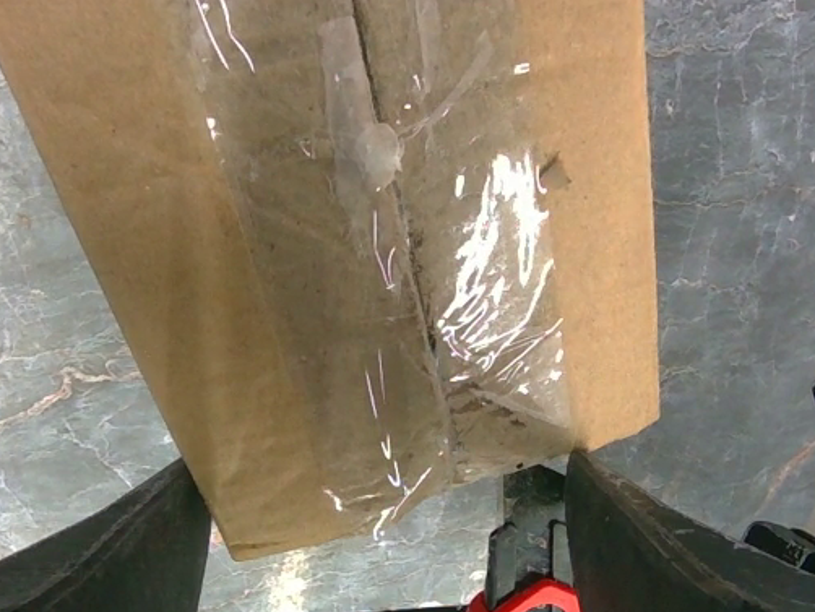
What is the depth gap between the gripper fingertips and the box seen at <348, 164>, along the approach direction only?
1.1 cm
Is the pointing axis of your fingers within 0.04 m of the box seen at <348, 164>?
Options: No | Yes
No
